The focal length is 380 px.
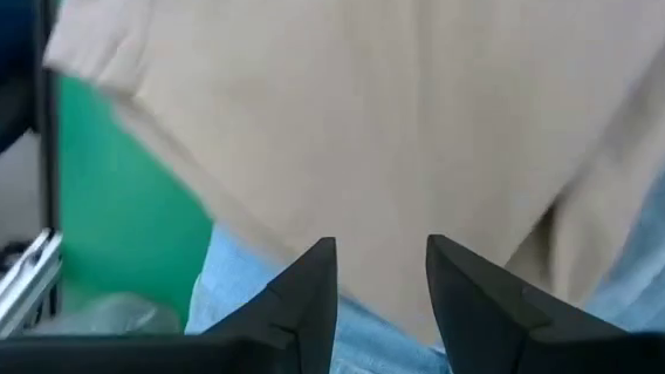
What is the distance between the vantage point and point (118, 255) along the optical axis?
10.08 inches

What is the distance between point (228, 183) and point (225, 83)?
4.8 cm

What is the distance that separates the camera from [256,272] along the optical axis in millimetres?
163

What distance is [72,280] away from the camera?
26.8cm

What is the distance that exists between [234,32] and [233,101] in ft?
0.110

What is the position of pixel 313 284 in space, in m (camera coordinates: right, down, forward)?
(-0.004, 0.019, 0.074)

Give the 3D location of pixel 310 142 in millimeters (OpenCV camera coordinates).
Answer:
(-10, -20, 172)

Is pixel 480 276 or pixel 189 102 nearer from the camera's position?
pixel 480 276

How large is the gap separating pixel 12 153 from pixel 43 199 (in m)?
0.350

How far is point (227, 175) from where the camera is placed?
0.592 ft

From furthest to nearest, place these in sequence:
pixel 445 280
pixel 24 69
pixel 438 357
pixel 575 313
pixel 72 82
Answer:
pixel 24 69 > pixel 72 82 > pixel 438 357 > pixel 445 280 > pixel 575 313

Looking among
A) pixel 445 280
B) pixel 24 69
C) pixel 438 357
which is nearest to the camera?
pixel 445 280

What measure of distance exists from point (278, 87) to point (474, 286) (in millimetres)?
133

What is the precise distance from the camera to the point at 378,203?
16.3cm

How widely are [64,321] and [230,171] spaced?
13.7cm

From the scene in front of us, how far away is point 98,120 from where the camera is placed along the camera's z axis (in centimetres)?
24.4

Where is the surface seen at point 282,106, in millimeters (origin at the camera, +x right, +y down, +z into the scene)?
(-23, -37, 176)

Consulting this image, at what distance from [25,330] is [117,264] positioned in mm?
68

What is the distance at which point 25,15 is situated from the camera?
43.5 centimetres

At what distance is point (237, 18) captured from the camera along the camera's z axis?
184 millimetres

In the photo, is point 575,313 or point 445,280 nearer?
point 575,313

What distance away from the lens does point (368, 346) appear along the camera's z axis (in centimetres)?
16.0

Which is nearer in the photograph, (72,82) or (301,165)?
(301,165)
